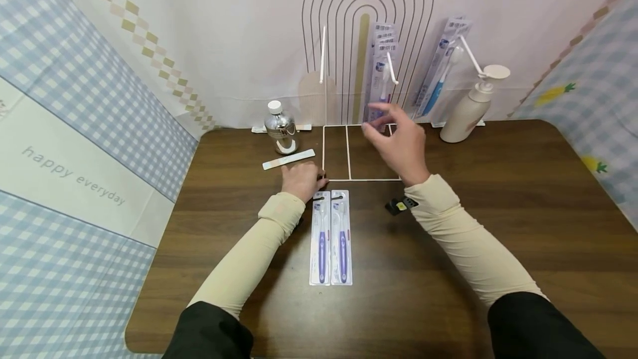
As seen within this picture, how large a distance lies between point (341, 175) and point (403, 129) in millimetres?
246

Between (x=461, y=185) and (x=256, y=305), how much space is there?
53.6cm

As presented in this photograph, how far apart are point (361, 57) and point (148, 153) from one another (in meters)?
0.513

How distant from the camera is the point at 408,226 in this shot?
51.4 centimetres

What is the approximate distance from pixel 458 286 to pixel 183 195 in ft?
2.154

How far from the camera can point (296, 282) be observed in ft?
1.555

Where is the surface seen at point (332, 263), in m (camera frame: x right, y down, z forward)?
(0.031, 0.189, 0.483)

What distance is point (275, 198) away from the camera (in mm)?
454

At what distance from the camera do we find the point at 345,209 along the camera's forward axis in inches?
21.55

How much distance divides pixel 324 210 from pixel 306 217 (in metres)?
0.045

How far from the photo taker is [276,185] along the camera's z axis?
0.604 metres

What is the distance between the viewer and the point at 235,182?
616 mm

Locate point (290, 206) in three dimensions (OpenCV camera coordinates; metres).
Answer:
(-0.050, 0.056, 0.442)

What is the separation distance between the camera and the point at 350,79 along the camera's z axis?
57.1 centimetres

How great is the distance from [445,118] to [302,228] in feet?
1.701

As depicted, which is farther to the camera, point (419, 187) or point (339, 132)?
point (339, 132)

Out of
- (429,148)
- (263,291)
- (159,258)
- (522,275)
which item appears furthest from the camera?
(429,148)

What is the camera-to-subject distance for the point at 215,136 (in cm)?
72.6

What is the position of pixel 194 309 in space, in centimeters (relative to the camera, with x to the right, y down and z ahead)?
(-16.2, 19.0, 31.4)

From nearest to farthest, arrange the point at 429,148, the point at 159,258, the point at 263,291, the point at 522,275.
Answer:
1. the point at 522,275
2. the point at 263,291
3. the point at 159,258
4. the point at 429,148

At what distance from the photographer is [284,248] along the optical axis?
1.684ft

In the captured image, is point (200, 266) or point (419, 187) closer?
point (419, 187)
